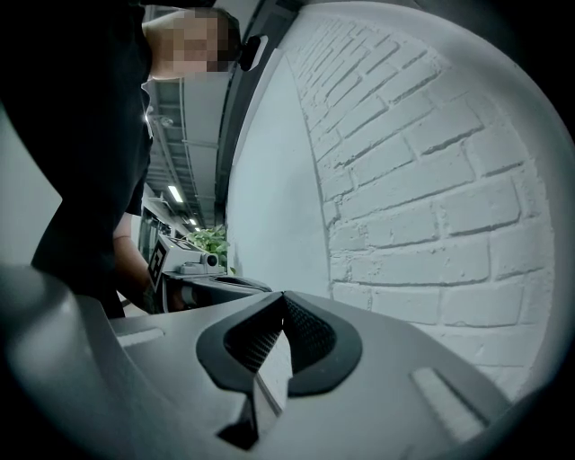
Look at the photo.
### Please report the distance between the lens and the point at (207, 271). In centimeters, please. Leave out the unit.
17.2

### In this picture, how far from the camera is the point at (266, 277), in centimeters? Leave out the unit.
54.2

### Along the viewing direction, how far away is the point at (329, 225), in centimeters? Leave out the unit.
24.1

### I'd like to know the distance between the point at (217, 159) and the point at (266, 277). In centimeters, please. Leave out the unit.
251.2

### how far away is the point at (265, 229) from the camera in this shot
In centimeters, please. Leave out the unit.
55.0

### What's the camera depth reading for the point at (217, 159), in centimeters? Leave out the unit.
218.8

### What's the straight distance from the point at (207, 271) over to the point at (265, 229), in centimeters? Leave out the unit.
38.2

